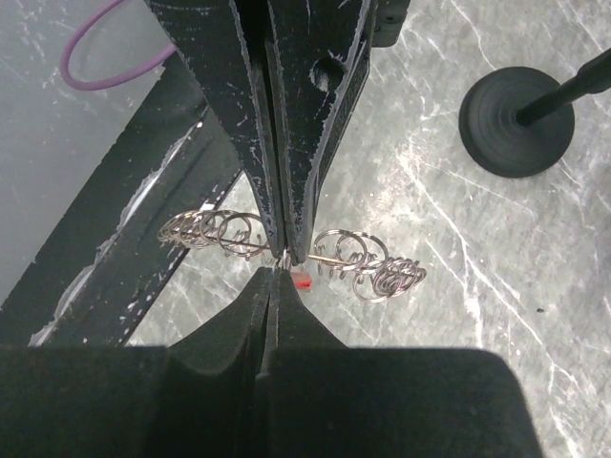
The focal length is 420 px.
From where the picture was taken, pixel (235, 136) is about 12 cm away.
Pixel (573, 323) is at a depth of 42 cm.
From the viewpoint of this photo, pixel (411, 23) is 42 cm away.
